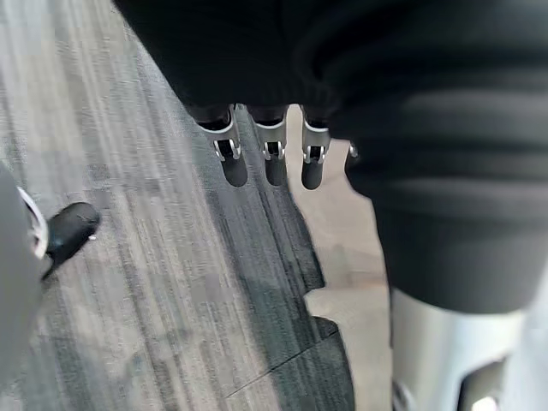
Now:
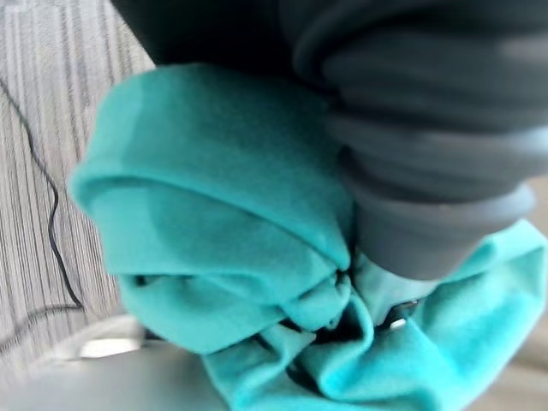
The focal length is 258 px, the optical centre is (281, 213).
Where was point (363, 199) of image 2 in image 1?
moved
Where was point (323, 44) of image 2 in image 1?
on the gripper
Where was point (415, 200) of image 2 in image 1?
moved
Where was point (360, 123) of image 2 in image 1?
moved
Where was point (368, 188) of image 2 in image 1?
moved
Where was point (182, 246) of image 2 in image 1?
out of view
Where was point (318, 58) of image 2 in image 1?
on the gripper
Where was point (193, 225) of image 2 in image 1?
out of view
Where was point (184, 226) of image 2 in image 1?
out of view
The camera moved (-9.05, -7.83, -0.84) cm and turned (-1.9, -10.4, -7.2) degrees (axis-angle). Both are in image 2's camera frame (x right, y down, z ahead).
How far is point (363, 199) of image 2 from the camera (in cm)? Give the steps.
In image 1: it moved, so can't triangulate
Depth ≈ 7.7 cm
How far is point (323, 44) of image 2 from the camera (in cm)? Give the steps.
In image 1: it moves with the camera, so can't triangulate
Depth ≈ 5.9 cm
